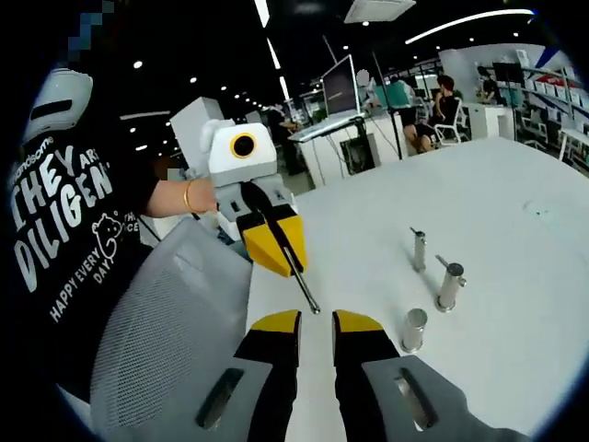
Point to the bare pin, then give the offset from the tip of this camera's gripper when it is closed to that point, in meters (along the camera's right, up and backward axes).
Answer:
(413, 329), offset (0.084, -0.024, -0.001)

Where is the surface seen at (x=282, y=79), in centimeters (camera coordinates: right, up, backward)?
(-59.8, 351.8, -374.7)

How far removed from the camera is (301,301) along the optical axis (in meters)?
0.270

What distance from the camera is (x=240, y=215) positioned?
0.164 metres

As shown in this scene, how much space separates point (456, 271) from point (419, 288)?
78 millimetres

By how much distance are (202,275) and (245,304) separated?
0.094 metres

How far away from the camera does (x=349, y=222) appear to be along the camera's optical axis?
399mm

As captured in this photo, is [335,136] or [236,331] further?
[335,136]

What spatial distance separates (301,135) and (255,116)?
4520 millimetres

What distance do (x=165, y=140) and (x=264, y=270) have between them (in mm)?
5366

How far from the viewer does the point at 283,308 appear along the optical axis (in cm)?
26.9

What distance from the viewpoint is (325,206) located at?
493 millimetres

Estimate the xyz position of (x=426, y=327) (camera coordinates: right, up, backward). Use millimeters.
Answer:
(134, -115, -167)

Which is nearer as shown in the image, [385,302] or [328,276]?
[385,302]

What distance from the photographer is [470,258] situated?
20.7 centimetres

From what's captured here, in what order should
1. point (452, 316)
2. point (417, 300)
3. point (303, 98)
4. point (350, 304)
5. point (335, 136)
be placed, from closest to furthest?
point (452, 316)
point (417, 300)
point (350, 304)
point (335, 136)
point (303, 98)

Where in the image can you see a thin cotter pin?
[302,281]

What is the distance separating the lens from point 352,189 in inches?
20.65

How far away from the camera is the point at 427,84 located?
318.6 cm
